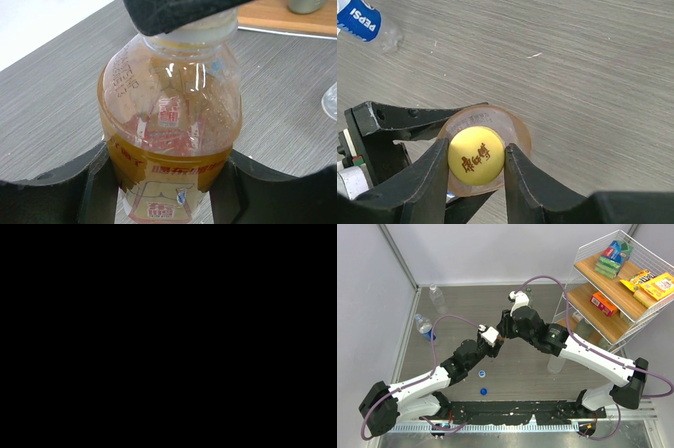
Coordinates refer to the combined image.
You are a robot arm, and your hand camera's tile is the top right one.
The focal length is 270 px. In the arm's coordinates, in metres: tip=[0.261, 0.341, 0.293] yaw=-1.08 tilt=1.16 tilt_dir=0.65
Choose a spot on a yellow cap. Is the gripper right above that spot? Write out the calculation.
Yellow cap: at (475, 153)
Spot straight below the gripper: (476, 148)
Error right in the picture ≈ 0.005 m
Error up in the picture ≈ -0.005 m
Picture right, in the arm's axes = (cos(yaw), sin(yaw)) = (cos(-1.08), sin(-1.08)) = (0.471, -0.882)
Picture up, in the arm's axes = (-sin(yaw), cos(yaw)) = (0.882, 0.471)
Move = error right · picture right + error up · picture up = 0.005 · (0.471, -0.882) + (-0.005) · (0.882, 0.471) = (-0.002, -0.007) m
New position = tip + move = (0.261, 0.341) + (-0.002, -0.007) = (0.259, 0.334) m
Distance to move = √((-0.002)² + (-0.007)²) = 0.007 m
Lined up (within 0.02 m)? 0.007 < 0.02, so yes
